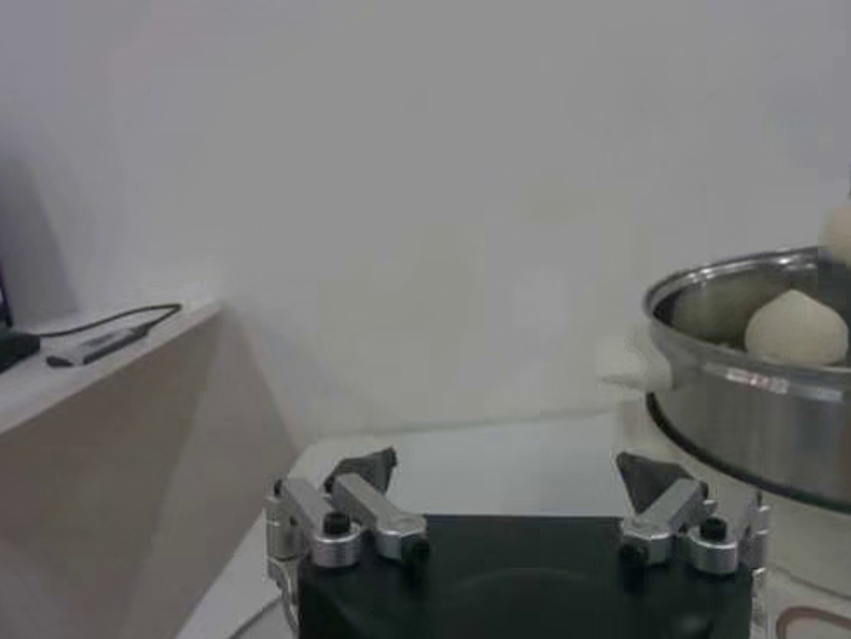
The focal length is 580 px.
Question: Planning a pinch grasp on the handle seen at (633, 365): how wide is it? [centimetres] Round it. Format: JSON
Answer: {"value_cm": 5}

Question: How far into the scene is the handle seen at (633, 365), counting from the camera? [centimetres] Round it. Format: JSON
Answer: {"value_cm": 36}

